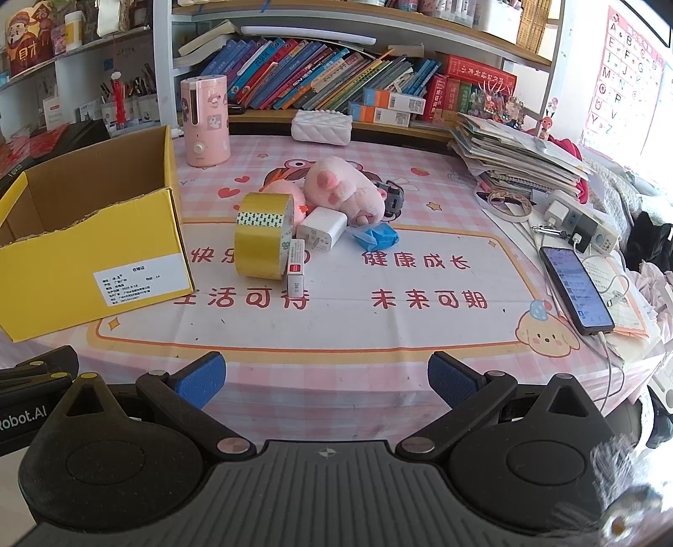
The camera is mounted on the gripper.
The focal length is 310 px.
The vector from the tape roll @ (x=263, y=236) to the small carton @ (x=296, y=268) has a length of 4.4cm.
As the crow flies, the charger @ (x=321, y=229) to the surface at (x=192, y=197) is 22.3cm.
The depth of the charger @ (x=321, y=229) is 34.3cm.
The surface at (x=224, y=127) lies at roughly 48.4cm from the camera.
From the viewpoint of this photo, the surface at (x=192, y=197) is 42.8cm away.
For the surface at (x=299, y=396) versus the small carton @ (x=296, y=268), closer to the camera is the surface at (x=299, y=396).
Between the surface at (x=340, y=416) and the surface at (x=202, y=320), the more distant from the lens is the surface at (x=202, y=320).
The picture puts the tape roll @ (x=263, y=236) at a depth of 26.3cm.
